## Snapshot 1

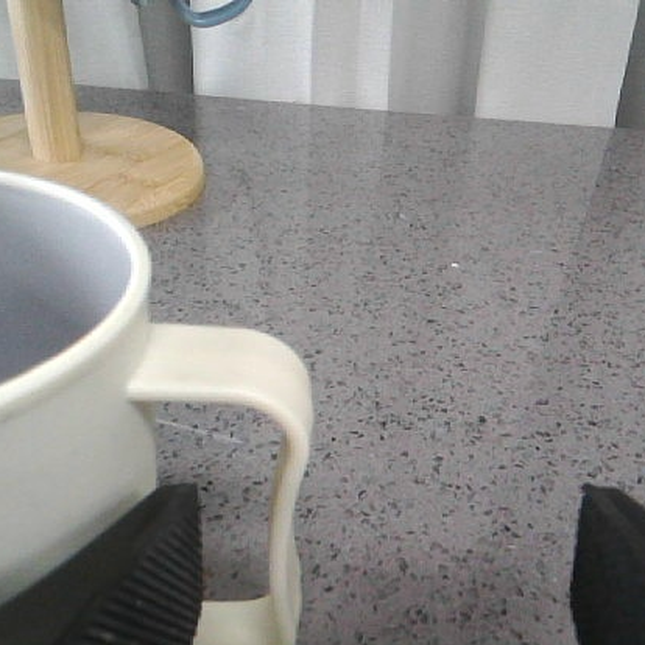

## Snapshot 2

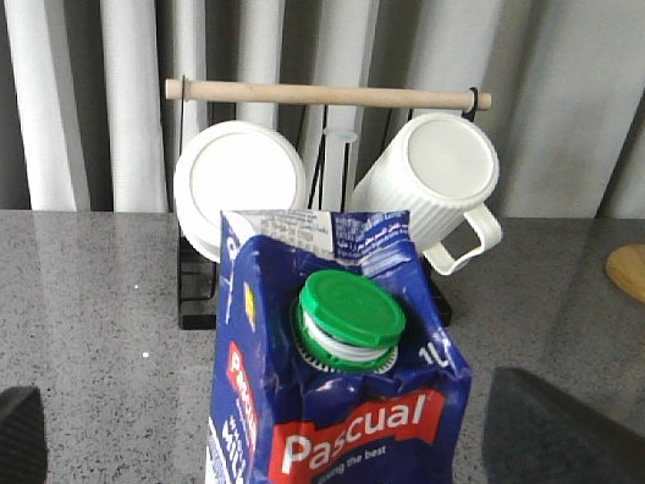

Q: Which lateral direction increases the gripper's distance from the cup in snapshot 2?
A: Left
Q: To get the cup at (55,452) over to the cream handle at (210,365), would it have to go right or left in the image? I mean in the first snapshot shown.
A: Right
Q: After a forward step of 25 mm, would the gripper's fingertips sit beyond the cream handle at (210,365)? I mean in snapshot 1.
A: Yes
